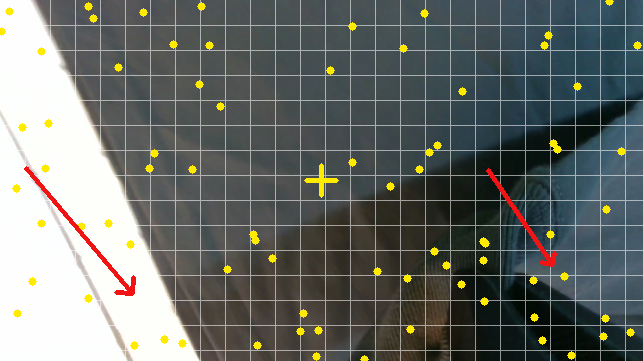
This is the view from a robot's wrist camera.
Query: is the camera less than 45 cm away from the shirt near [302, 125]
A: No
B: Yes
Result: B
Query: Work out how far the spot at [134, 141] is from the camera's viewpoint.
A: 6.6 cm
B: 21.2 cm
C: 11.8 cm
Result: B
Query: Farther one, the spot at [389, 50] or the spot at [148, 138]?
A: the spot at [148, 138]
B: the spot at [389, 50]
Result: B
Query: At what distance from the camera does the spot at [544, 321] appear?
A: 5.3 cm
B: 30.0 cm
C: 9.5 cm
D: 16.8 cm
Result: C
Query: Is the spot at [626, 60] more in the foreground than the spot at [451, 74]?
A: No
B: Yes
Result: A
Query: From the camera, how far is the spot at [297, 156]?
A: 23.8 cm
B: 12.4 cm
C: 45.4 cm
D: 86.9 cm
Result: A
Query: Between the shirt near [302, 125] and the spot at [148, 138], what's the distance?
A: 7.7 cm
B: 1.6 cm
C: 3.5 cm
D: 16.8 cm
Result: A
